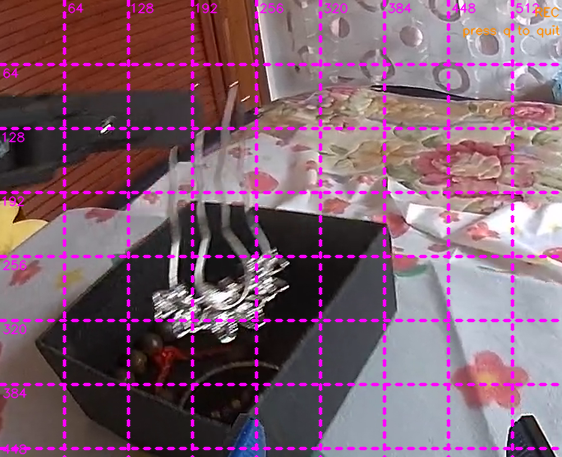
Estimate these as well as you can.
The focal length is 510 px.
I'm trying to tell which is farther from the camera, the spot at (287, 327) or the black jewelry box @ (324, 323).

the spot at (287, 327)

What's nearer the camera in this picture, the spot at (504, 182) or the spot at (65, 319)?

the spot at (65, 319)

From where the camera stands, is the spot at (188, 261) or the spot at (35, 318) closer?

the spot at (188, 261)

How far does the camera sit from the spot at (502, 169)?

97.9 cm

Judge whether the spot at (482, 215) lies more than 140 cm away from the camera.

no

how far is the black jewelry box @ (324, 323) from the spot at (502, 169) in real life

91.8 cm

